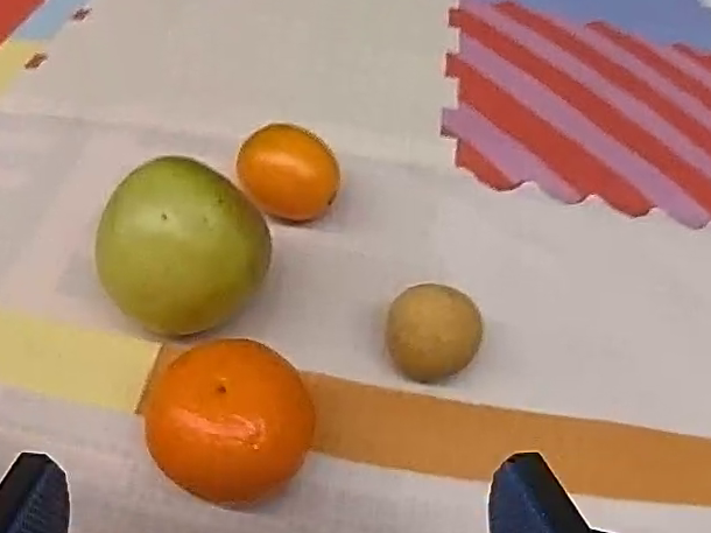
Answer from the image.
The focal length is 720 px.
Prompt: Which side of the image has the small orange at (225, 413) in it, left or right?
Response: left

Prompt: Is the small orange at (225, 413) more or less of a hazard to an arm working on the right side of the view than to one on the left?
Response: less

